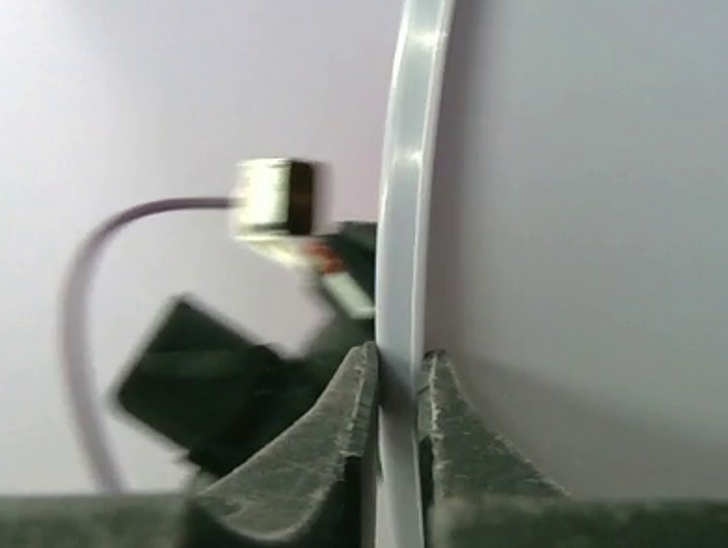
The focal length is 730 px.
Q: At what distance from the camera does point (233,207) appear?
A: 31.4 in.
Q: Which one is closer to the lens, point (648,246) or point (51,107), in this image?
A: Point (648,246).
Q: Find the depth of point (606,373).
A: 5.4 in.
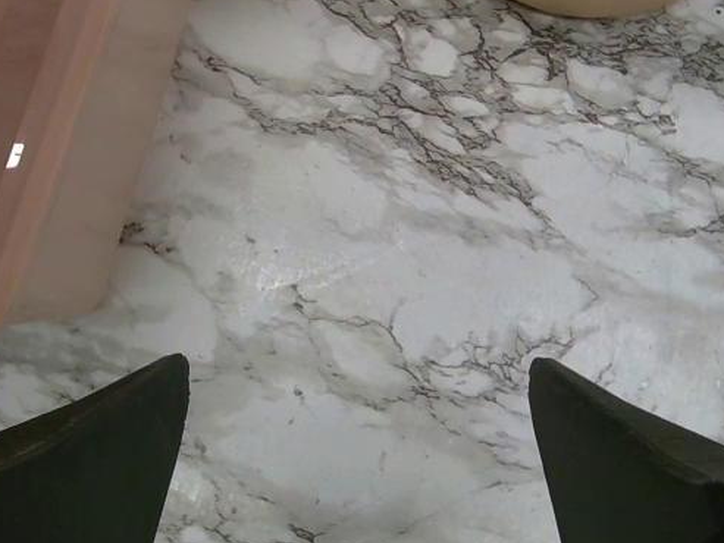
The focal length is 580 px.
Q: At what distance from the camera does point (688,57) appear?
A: 12.5 in.
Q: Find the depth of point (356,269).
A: 11.7 in.
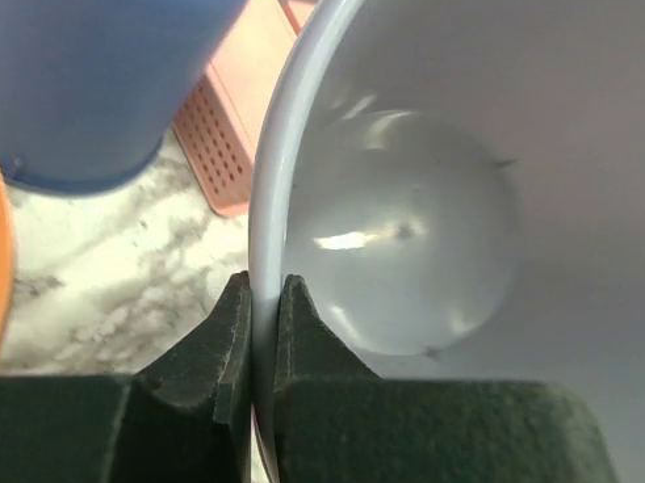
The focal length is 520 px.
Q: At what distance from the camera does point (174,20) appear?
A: 13.6 in.
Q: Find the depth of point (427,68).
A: 7.8 in.
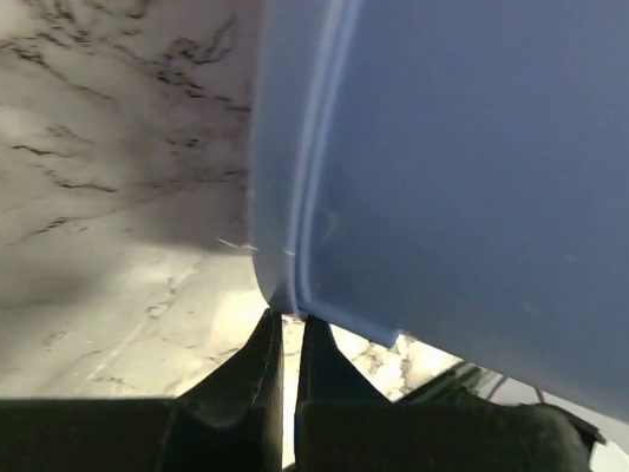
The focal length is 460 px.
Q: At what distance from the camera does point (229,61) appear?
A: 6.4 in.
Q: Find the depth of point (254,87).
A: 6.8 in.
